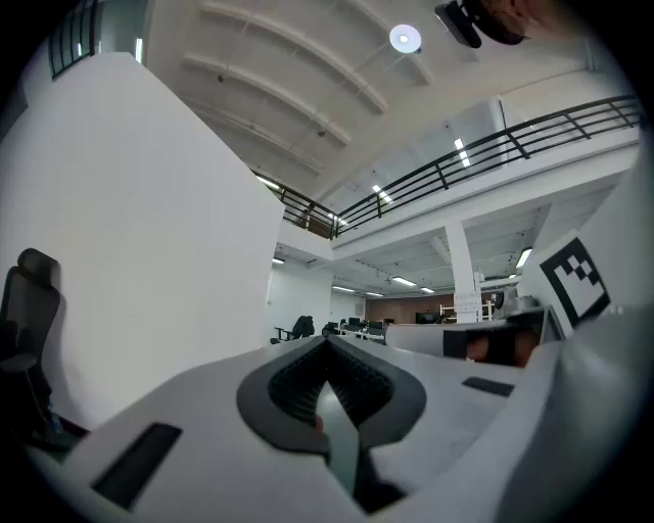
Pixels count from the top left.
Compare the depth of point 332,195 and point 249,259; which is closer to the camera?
Point 249,259
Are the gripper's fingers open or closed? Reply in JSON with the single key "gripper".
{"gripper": "closed"}
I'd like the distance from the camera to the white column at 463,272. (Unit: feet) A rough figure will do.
5 feet
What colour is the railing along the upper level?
The railing is black.
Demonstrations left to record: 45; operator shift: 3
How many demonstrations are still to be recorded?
45 demonstrations
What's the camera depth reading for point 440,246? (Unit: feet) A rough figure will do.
8 feet
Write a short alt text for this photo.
Gripper's view of a spacious white office
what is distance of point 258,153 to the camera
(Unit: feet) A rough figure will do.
15 feet
